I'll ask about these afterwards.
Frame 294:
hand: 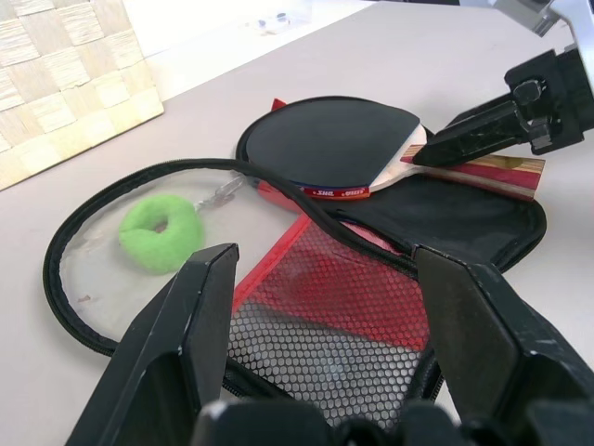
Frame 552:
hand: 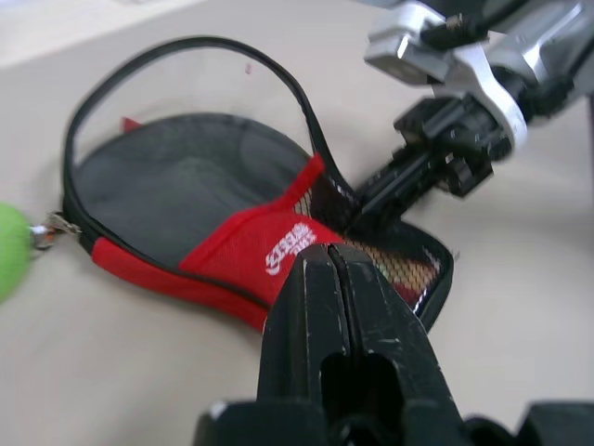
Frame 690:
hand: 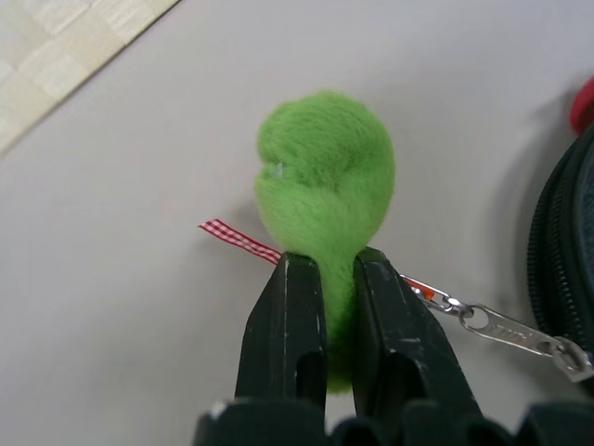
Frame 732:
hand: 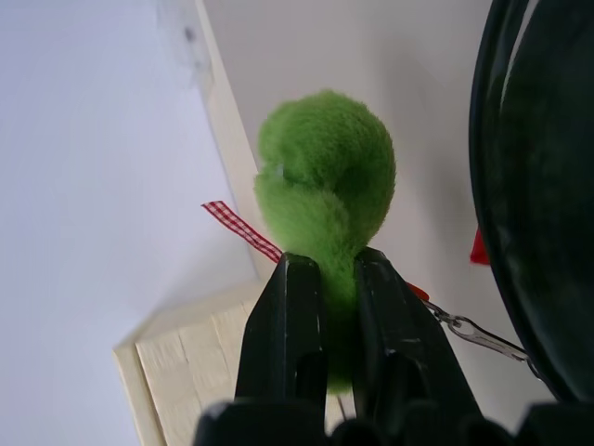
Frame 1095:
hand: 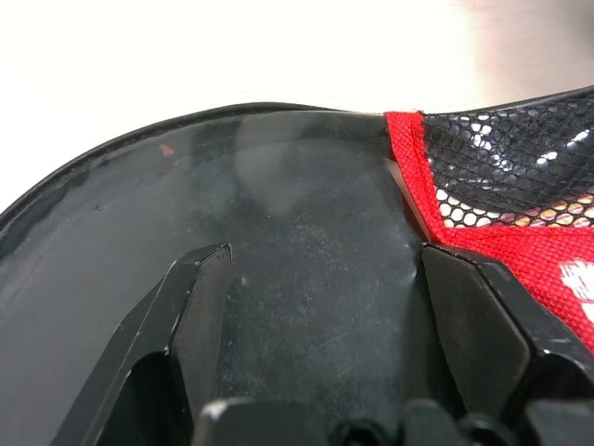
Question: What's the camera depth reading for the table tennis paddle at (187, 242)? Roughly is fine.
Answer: 12cm

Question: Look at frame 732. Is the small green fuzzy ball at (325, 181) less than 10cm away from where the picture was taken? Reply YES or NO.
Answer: YES

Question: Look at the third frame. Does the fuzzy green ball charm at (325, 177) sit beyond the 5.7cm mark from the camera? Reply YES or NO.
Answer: YES

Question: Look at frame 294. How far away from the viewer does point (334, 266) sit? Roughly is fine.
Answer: 22cm

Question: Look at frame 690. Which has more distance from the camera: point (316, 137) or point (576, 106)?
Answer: point (576, 106)

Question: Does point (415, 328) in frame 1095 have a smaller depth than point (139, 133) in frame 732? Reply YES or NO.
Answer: YES

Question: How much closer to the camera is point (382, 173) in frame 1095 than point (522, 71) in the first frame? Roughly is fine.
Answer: 9cm

